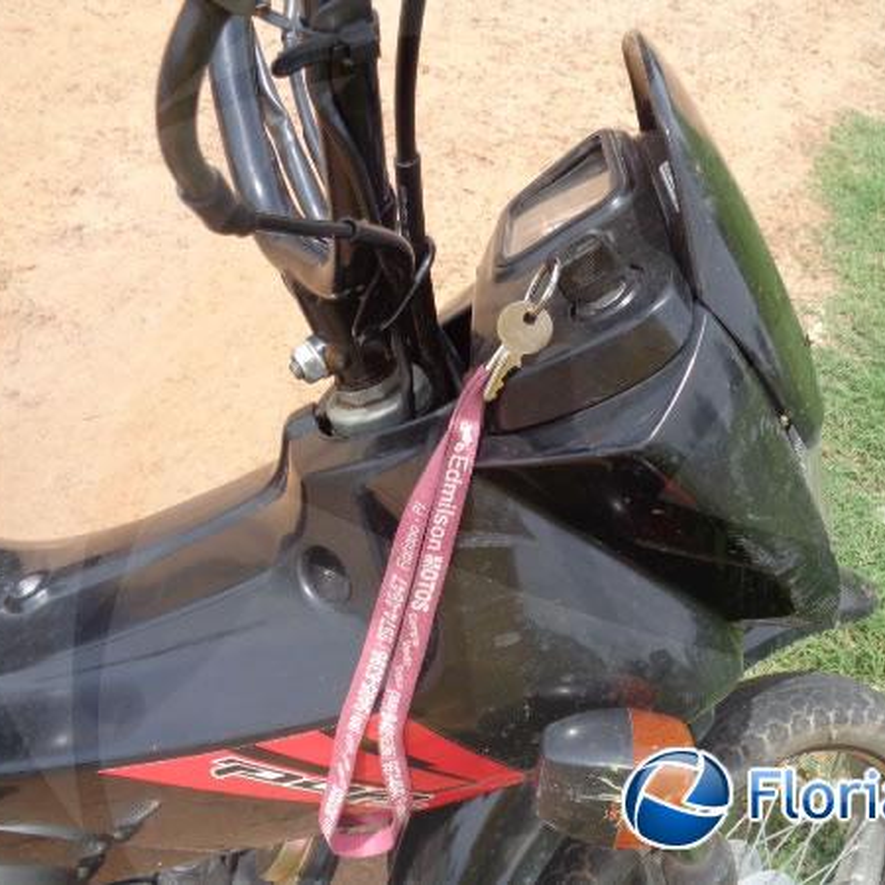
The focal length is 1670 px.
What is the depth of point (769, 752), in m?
0.881
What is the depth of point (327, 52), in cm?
60.9
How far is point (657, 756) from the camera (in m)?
0.716
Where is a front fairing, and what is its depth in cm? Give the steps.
Location: (722, 242)
Endpoints: (632, 34), (813, 439)
Size in the image = sqrt((813 - 632)^2 + (439 - 34)^2) = 444 px
True size ≈ 19.2 cm
Distance from the camera = focal length * true size / size in the image = 1670 * 19.2 / 444 = 72.2 cm
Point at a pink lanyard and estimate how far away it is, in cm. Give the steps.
Location: (408, 630)
Endpoints: (345, 854), (482, 366)
Size in the image = sqrt((482 - 345)^2 + (854 - 366)^2) = 507 px
True size ≈ 20.7 cm
Distance from the camera = focal length * true size / size in the image = 1670 * 20.7 / 507 = 68.2 cm
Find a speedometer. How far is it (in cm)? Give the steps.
Location: (559, 197)
Endpoints: (502, 248), (606, 156)
Size in the image = sqrt((606 - 502)^2 + (248 - 156)^2) = 139 px
True size ≈ 6.2 cm
Distance from the camera = focal length * true size / size in the image = 1670 * 6.2 / 139 = 74.5 cm
